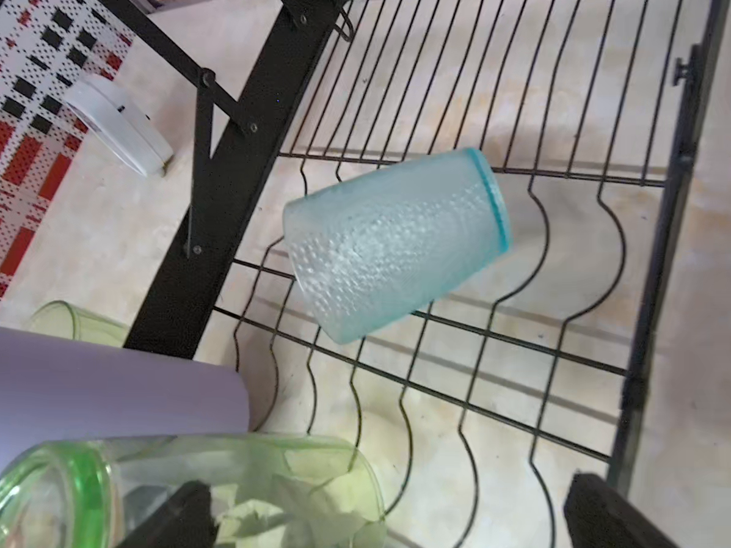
(1) Tell me the sideways offset of the small teal cup relative to the end effector. Use a full sentence.
Solution: The arm's lateral step to align the jaws with the small teal cup is 0.3 centimetres right.
(2) Relative to the hand, does the dish rack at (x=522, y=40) fall on the left or right? Use a full sentence.
Solution: Compared with the jaws, the dish rack is off to the right.
(3) wrist cam says up or down from the gripper's centerline for the small teal cup? Use a full sentence.
Solution: Aiming the end effector at the small teal cup requires, in the camera image, a move up.
(4) Along the gripper's forward direction, how far do the fingertips have left to the small teal cup? Use a full sentence.
Solution: The small teal cup lies ahead of the gripper tips, along the gripper axis, by 11.4 centimetres.
(5) How far ahead, along the approach direction, is the dish rack from the gripper fingers? Use a full sentence.
Solution: Only counting the approach direction, the dish rack is forward of the fingertip plane by 26.3 centimetres.
